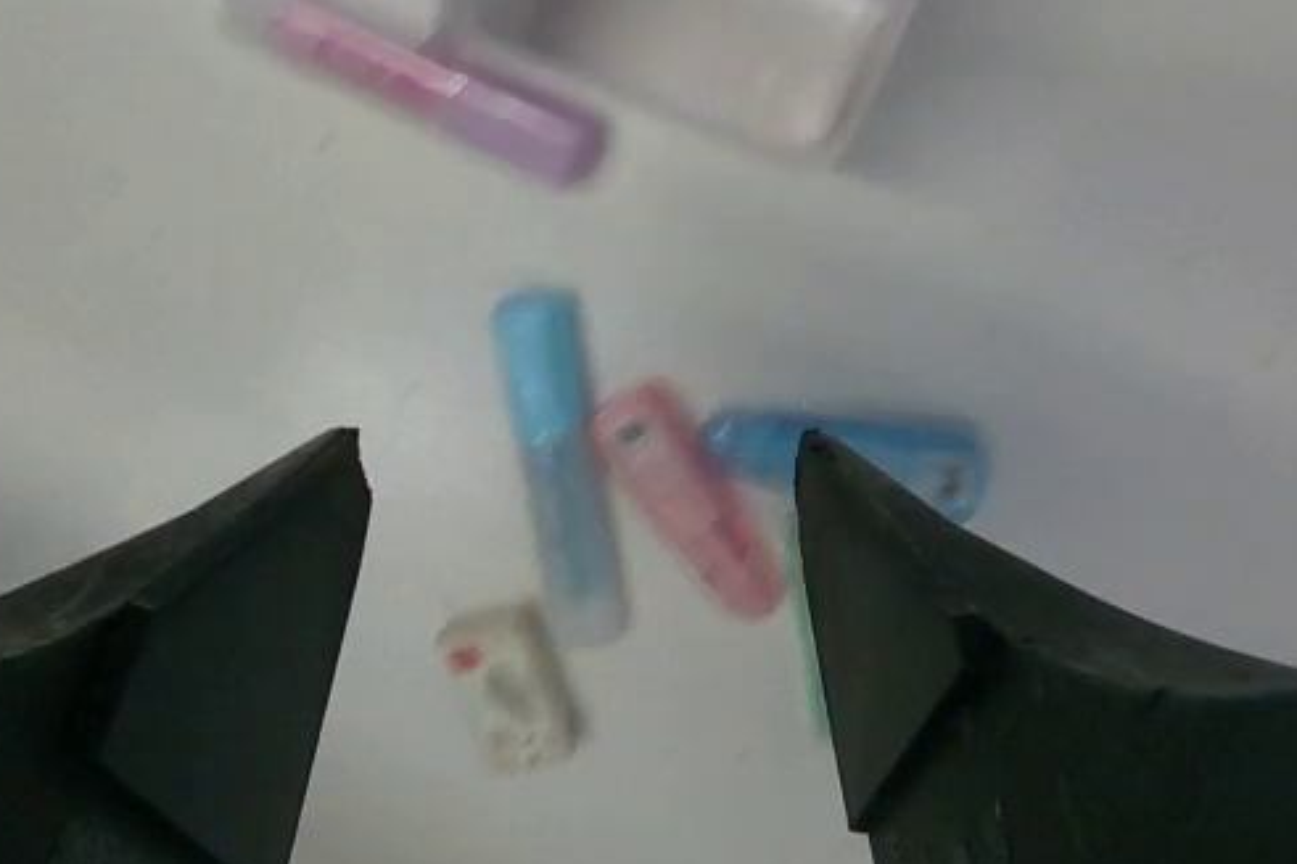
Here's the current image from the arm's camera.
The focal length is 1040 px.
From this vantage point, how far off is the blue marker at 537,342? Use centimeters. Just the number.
31
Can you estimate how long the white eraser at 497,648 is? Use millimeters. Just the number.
54
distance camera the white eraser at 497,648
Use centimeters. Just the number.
34
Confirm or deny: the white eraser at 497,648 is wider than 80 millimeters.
no
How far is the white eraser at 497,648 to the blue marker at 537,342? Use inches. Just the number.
4
